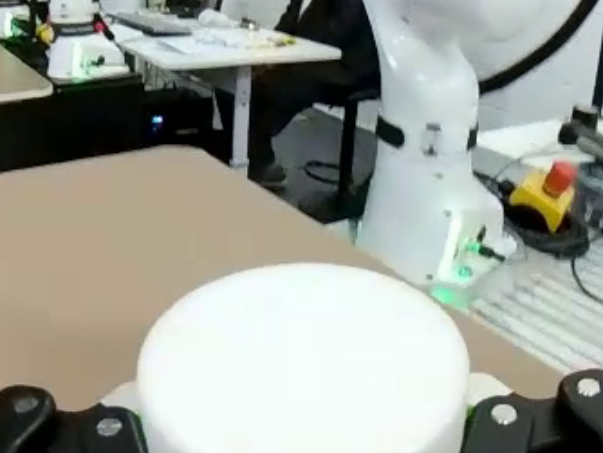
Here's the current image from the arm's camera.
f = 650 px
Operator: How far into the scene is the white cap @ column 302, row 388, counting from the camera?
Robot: 3.7 in
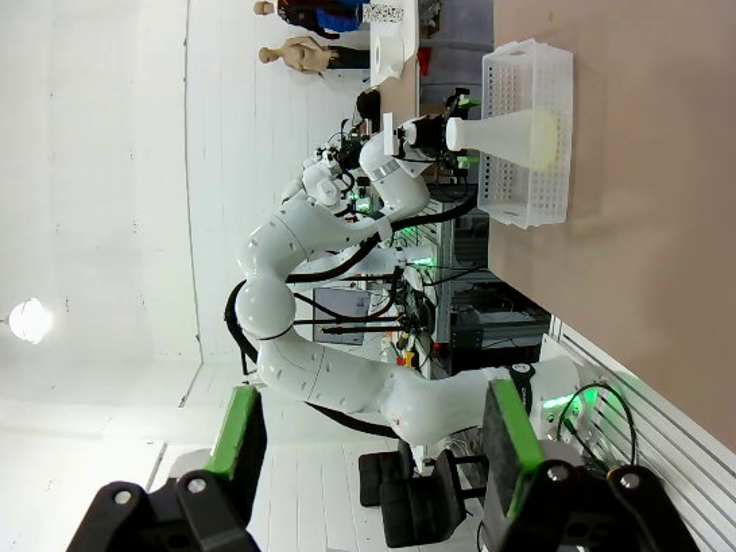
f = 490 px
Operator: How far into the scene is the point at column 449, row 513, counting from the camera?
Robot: 92.0 in
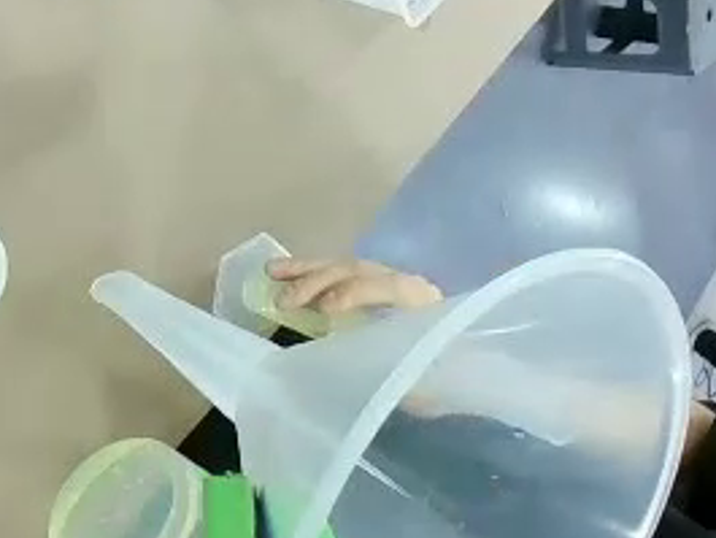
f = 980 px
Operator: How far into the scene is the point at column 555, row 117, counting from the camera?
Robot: 96.1 in
